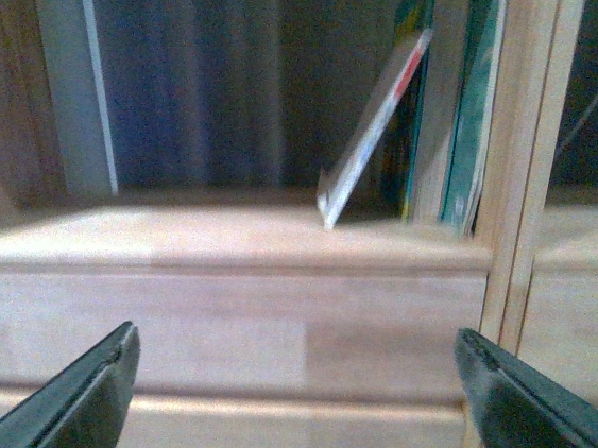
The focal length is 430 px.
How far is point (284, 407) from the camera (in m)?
0.449
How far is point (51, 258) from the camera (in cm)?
41.6
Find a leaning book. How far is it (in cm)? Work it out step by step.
Position in the image: (373, 126)
Edge pixels: (320, 213), (416, 31)
Span in the image = √((416 − 320)² + (213 − 31)²) = 206 px
True span ≈ 21.2 cm
Distance = focal length × true span ÷ span in the image = 430 × 21.2 ÷ 206 = 44.3 cm
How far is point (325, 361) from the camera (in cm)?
42.0
